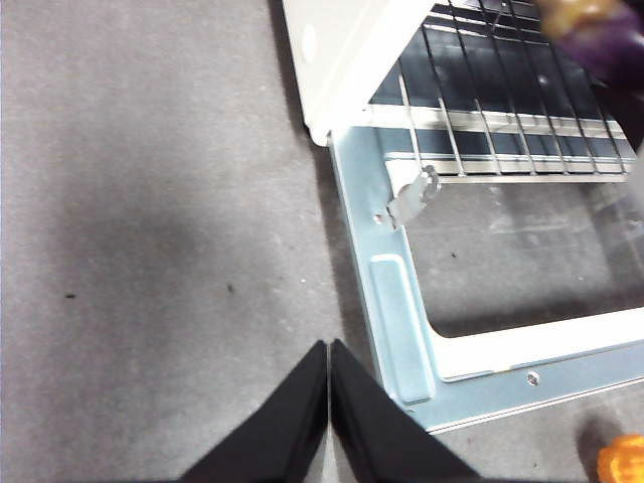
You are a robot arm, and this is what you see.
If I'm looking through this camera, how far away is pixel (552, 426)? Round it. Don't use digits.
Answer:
Twenty-eight centimetres.
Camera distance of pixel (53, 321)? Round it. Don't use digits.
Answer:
Twenty-one centimetres.
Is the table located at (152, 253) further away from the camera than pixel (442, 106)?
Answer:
No.
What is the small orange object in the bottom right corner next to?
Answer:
It is next to the open door of the oven-like appliance.
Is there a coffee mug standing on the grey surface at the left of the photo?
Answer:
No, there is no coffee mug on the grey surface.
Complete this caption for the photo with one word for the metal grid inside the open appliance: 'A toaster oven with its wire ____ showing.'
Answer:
Rack
